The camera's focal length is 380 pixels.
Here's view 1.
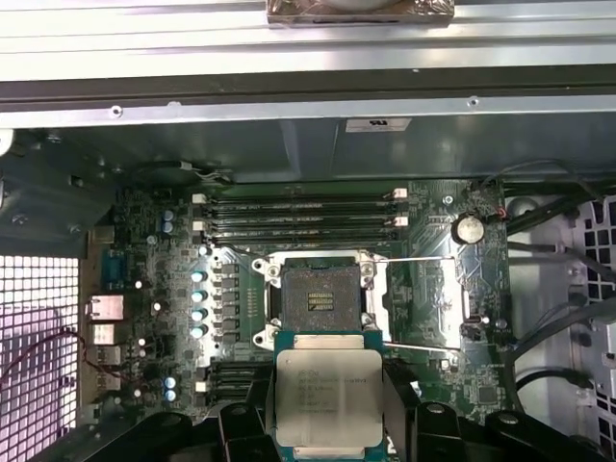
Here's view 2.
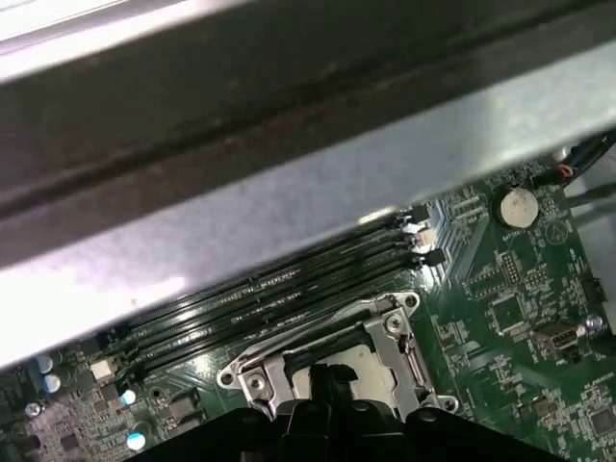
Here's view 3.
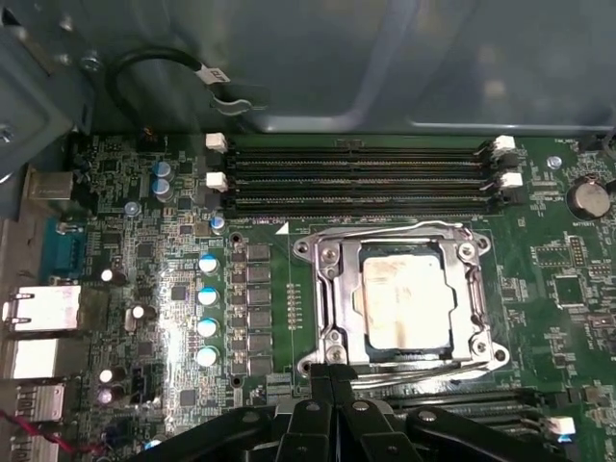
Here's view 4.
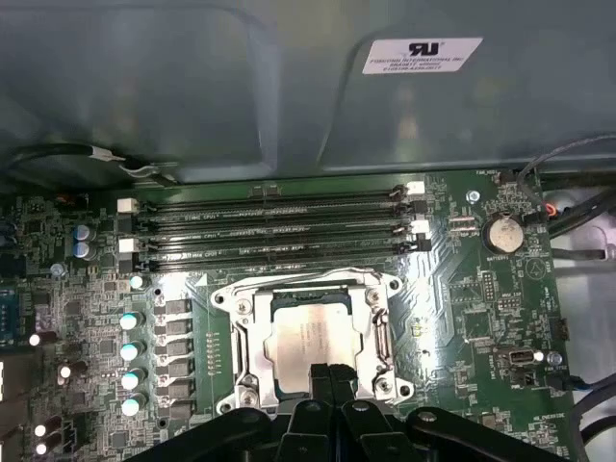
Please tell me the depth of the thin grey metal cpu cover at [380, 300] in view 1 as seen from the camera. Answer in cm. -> About 28.3 cm.
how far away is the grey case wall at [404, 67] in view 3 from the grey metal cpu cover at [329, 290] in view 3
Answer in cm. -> About 10.3 cm.
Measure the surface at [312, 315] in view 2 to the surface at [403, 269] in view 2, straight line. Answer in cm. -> About 4.9 cm.
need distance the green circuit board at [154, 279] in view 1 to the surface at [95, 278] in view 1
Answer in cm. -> About 4.0 cm.
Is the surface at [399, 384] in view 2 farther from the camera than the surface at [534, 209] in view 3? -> No.
